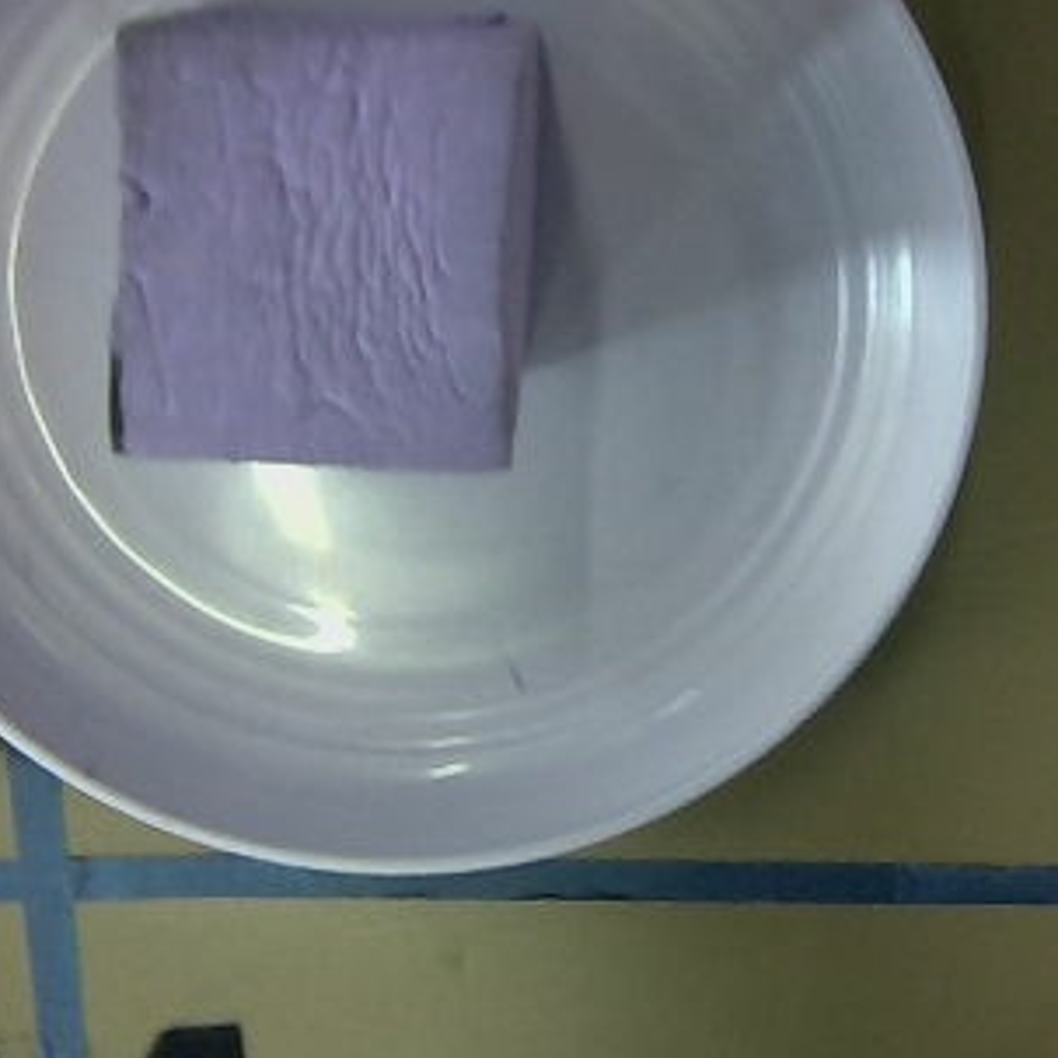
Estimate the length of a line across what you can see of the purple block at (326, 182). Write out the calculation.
Real size ≈ 6.2 cm
Edge pixels: (317, 462), (332, 15)
Size in pixels = √((332 - 317)² + (462 - 15)²) = 447 px
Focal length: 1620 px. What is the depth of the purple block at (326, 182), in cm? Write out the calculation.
Distance from the camera = focal length · real size / size in pixels = 1620 · 6.2 / 447 = 22.5 cm
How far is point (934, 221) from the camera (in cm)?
27.1
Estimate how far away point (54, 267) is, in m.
0.28
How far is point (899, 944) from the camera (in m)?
0.34
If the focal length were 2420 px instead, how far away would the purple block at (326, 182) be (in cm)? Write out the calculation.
Distance from the camera = focal length · real size / size in pixels = 2420 · 6.2 / 447 = 33.6 cm
